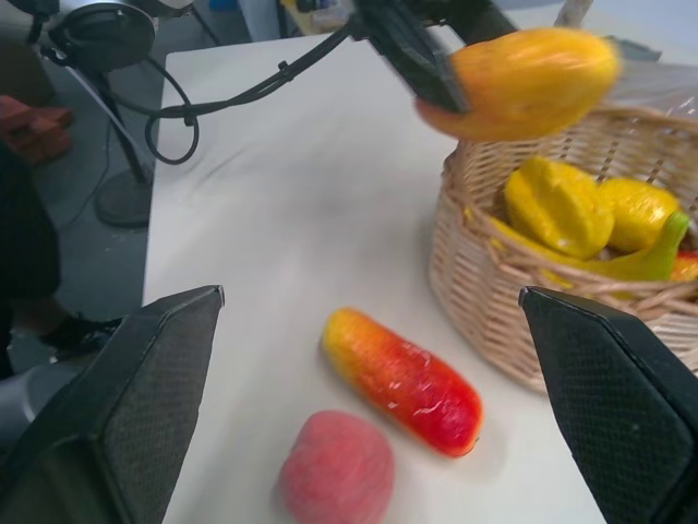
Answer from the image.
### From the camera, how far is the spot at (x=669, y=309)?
19.6 cm

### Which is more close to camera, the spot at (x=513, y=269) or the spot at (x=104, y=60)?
the spot at (x=513, y=269)

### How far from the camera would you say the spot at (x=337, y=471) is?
19.8 cm

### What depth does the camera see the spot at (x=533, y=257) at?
21.5 cm

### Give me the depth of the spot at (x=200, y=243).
38.8 cm

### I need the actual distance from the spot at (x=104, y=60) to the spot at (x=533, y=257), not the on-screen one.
32.5 cm

